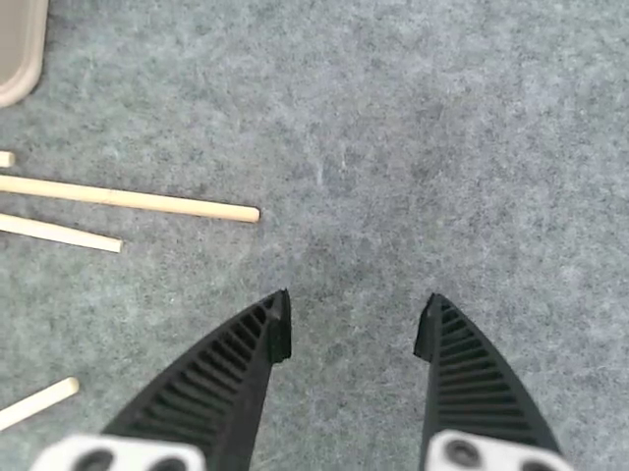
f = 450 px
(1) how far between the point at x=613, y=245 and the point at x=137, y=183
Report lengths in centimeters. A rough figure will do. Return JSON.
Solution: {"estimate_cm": 19}
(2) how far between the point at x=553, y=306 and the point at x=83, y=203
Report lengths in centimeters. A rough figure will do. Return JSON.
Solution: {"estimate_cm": 18}
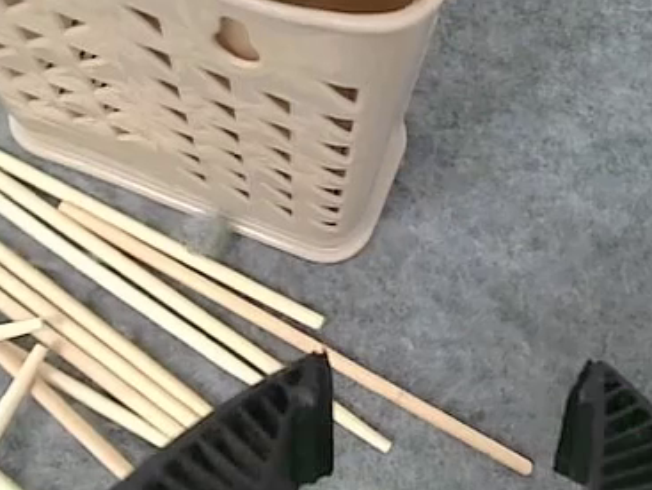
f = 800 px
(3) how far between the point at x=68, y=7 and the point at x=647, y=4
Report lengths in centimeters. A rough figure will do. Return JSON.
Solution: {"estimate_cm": 25}
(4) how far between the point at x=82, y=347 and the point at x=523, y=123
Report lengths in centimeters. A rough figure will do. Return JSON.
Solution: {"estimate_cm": 19}
